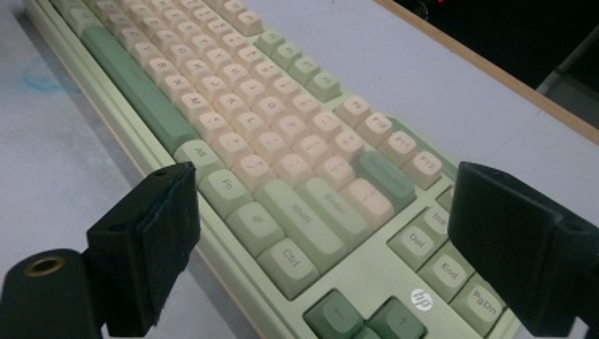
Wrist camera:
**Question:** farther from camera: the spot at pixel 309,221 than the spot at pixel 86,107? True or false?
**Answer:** False

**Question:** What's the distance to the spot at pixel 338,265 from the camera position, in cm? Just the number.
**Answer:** 15.8

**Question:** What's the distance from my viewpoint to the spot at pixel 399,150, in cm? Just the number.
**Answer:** 20.4

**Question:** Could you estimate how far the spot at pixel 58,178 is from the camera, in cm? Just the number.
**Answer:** 17.7

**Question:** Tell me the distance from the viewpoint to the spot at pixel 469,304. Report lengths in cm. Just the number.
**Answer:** 15.5

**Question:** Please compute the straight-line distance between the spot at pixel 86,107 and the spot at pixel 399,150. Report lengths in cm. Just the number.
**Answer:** 19.2

